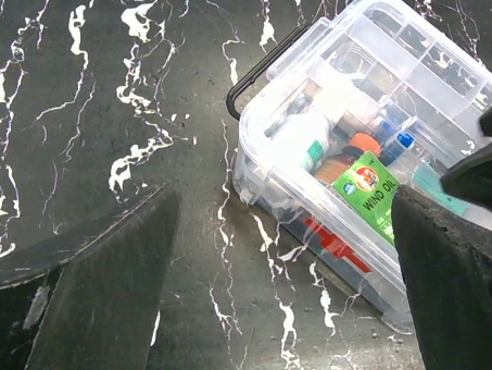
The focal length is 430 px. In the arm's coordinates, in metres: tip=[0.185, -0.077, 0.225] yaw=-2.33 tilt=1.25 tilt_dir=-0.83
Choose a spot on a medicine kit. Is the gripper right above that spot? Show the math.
Medicine kit: pixel (373, 101)
Going straight down, the gripper lands at: (233, 257)
Error right in the picture ≈ 0.097 m
Error up in the picture ≈ 0.111 m
Picture right, in the arm's axes = (cos(yaw), sin(yaw)) = (cos(-2.33), sin(-2.33)) = (-0.688, -0.725)
Picture up, in the arm's axes = (-sin(yaw), cos(yaw)) = (0.725, -0.688)
Move = error right × picture right + error up × picture up = 0.097 × (-0.688, -0.725) + 0.111 × (0.725, -0.688) = (0.014, -0.147) m
Goal = tip + move = (0.185, -0.077) + (0.014, -0.147) = (0.199, -0.224) m
Length of the move = √(0.014² + (-0.147)²) = 0.148 m
Lined up (within 0.02 m)? 0.148 ≥ 0.02, so no
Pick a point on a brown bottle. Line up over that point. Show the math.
Brown bottle: pixel (336, 161)
Going straight down, the gripper lands at: (233, 257)
Error right in the picture ≈ 0.078 m
Error up in the picture ≈ 0.074 m
Picture right, in the arm's axes = (cos(yaw), sin(yaw)) = (cos(-2.33), sin(-2.33)) = (-0.688, -0.725)
Picture up, in the arm's axes = (-sin(yaw), cos(yaw)) = (0.725, -0.688)
Move = error right × picture right + error up × picture up = 0.078 × (-0.688, -0.725) + 0.074 × (0.725, -0.688) = (0.000, -0.107) m
Goal = tip + move = (0.185, -0.077) + (0.000, -0.107) = (0.185, -0.184) m
Length of the move = √(0.000² + (-0.107)²) = 0.107 m
Already lined up (within 0.02 m)? 0.107 ≥ 0.02, so no
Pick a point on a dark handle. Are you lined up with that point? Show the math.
Dark handle: pixel (249, 79)
Going straight down, the gripper lands at: (233, 257)
Error right in the picture ≈ 0.008 m
Error up in the picture ≈ 0.162 m
Picture right, in the arm's axes = (cos(yaw), sin(yaw)) = (cos(-2.33), sin(-2.33)) = (-0.688, -0.725)
Picture up, in the arm's axes = (-sin(yaw), cos(yaw)) = (0.725, -0.688)
Move = error right × picture right + error up × picture up = 0.008 × (-0.688, -0.725) + 0.162 × (0.725, -0.688) = (0.112, -0.117) m
Goal = tip + move = (0.185, -0.077) + (0.112, -0.117) = (0.297, -0.194) m
Length of the move = √(0.112² + (-0.117)²) = 0.162 m
Lined up (within 0.02 m)? 0.162 ≥ 0.02, so no
